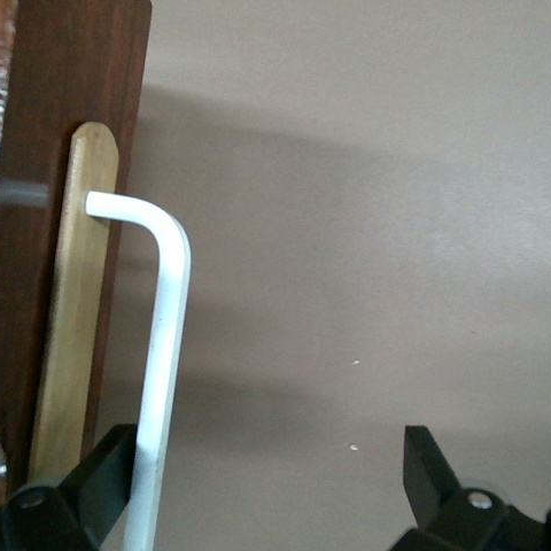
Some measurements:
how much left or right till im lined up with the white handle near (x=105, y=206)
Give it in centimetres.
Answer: 4.9 centimetres to the left
